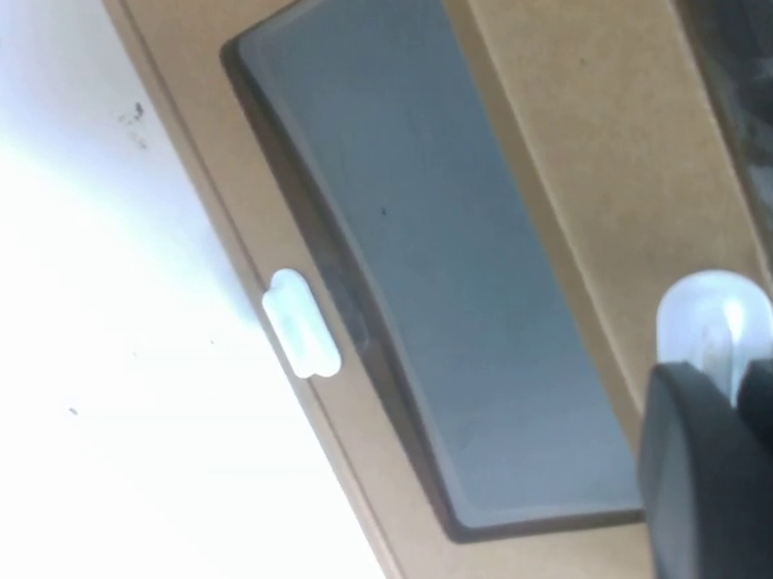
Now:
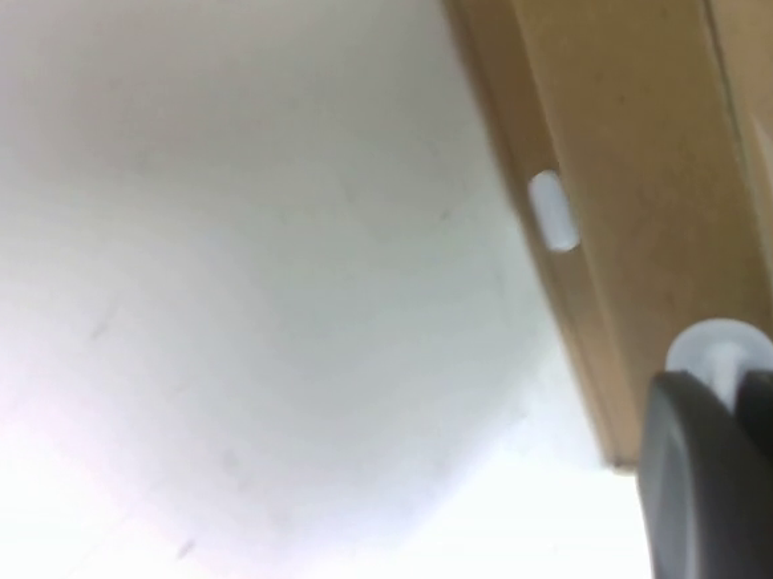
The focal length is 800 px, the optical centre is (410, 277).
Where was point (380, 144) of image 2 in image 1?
out of view
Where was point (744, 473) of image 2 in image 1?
on the gripper
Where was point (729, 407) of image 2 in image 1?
on the gripper
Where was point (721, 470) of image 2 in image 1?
on the gripper
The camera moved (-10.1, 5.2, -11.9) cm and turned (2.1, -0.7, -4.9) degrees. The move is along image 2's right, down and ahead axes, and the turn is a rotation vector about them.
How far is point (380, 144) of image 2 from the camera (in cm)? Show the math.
Same point in image 1: out of view, so can't triangulate
Depth ≈ 32.1 cm
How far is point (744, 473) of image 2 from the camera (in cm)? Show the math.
Same point in image 1: it moves with the camera, so can't triangulate
Depth ≈ 8.4 cm
